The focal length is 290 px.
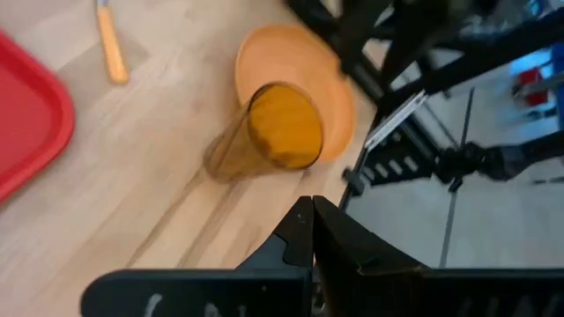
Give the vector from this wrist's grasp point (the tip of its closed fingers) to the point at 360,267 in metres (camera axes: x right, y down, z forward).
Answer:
(0.006, 0.003, -0.051)

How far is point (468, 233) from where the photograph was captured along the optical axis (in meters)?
2.497

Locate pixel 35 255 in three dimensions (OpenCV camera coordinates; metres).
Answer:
(-0.239, 0.091, 0.271)

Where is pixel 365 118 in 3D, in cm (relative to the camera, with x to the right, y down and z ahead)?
(17.4, -9.2, 61.5)

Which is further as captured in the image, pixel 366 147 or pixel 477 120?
pixel 477 120

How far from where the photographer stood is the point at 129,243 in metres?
0.318

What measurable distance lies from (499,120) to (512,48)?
3941mm

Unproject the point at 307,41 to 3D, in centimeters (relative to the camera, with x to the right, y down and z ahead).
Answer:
(4.3, -21.7, 51.6)

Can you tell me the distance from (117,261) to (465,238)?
282.5cm

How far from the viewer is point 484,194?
2869 millimetres

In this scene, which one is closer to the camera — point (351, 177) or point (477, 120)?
point (351, 177)

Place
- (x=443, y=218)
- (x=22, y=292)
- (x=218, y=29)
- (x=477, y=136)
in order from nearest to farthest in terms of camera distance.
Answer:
(x=22, y=292) < (x=218, y=29) < (x=443, y=218) < (x=477, y=136)

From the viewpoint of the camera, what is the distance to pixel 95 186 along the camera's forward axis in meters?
0.310

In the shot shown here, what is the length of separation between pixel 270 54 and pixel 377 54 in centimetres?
31.8

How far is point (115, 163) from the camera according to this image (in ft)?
1.070

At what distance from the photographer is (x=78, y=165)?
306 millimetres

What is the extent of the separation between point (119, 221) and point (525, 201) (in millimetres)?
4511

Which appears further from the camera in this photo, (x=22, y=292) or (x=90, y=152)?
(x=90, y=152)

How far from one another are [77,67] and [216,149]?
0.182m

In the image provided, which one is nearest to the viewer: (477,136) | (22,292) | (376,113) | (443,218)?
(22,292)

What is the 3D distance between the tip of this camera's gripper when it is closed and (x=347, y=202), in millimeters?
441

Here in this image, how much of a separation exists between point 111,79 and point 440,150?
73.3cm

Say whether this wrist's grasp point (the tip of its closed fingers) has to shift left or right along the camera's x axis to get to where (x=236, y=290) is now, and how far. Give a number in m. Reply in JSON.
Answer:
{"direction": "left", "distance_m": 0.016}

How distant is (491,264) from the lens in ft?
8.590

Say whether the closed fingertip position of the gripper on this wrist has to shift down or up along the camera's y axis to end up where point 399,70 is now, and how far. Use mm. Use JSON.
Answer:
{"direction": "up", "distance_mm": 97}

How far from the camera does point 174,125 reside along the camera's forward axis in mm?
375

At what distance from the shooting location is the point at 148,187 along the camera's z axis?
1.119ft
